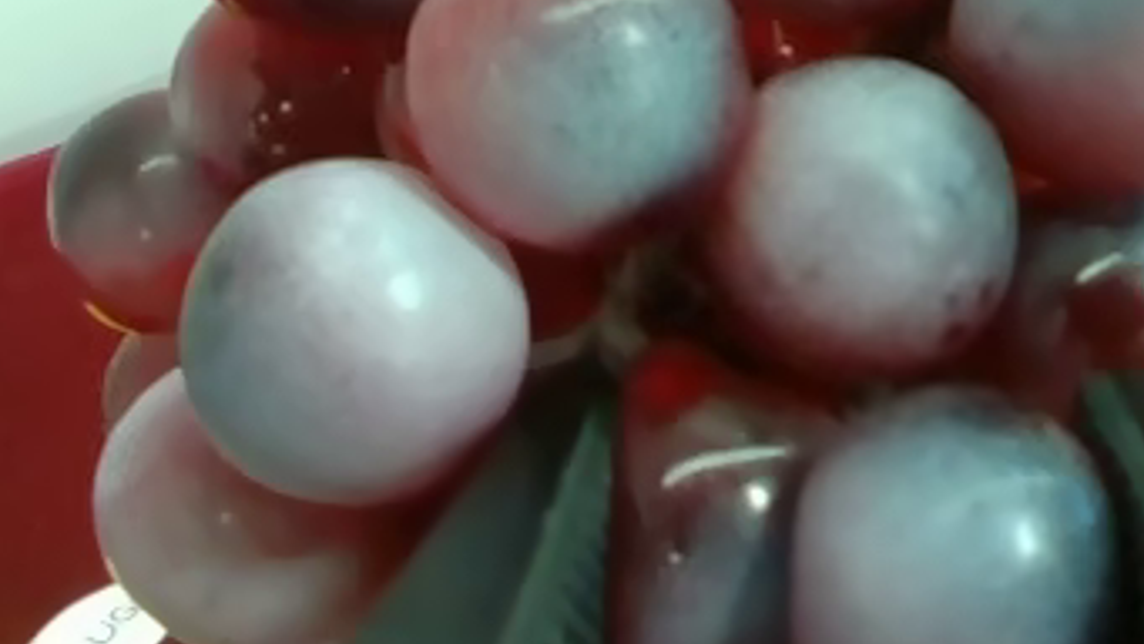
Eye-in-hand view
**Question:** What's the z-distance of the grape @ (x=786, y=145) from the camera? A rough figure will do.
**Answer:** Close to 4 in.

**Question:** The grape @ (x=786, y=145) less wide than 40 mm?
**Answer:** yep

